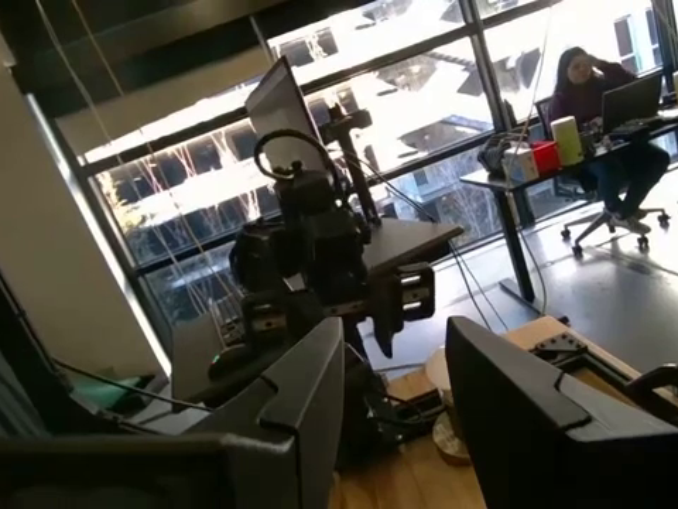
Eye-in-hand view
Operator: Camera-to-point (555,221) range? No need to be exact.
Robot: 3.5 m.
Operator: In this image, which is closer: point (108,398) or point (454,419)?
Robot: Point (454,419).
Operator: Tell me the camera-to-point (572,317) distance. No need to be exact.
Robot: 2.4 m.
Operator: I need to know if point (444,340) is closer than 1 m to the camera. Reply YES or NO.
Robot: NO.
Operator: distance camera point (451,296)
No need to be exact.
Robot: 3.1 m.
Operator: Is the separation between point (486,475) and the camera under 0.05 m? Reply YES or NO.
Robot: NO.
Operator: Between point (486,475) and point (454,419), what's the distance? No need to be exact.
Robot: 0.6 m.
